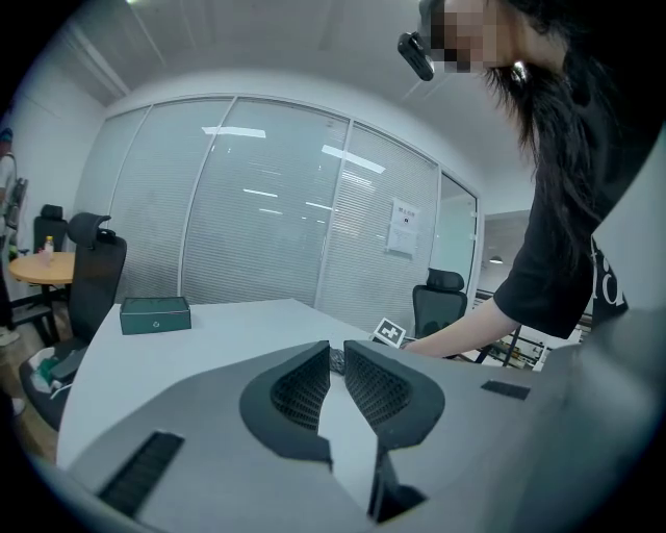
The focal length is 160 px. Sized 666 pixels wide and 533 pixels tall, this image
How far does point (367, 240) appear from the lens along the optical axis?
1.256m

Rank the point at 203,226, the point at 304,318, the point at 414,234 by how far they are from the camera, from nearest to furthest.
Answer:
1. the point at 304,318
2. the point at 203,226
3. the point at 414,234

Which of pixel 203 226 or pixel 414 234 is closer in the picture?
pixel 203 226

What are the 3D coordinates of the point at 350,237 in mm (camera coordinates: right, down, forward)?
(133, -215, 1216)

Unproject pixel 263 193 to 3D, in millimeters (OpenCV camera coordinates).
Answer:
(-501, -522, 1023)

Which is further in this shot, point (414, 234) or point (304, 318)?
point (414, 234)

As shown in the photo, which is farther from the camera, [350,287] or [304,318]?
[350,287]

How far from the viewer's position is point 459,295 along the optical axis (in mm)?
1046

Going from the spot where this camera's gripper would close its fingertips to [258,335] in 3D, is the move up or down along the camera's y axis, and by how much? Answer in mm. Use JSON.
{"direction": "down", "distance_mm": 205}

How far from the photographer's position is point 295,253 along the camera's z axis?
111.9 cm

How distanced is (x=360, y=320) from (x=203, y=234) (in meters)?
1.410

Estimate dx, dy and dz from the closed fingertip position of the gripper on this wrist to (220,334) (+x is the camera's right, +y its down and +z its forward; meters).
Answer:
(-0.395, 0.185, 0.335)

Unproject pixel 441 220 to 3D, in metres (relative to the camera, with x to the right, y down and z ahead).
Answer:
(1.185, -0.493, 1.483)

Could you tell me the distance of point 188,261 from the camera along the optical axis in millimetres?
916

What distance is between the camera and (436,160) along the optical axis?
4.499ft

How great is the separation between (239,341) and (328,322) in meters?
0.439

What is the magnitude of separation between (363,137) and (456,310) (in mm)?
1663

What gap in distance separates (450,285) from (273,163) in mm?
1629

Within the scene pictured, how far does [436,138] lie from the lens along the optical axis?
4.533ft

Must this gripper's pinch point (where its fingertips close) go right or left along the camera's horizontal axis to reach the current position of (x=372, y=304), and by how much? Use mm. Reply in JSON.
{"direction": "right", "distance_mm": 328}

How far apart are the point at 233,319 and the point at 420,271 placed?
1.548 meters

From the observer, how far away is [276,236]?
1.075 meters

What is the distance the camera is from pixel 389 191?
127.4 cm

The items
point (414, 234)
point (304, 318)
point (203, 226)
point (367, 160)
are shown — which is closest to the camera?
point (304, 318)

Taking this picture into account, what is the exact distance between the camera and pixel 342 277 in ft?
4.031

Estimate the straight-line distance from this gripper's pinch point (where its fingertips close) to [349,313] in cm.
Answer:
121.8

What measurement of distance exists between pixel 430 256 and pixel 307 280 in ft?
4.026
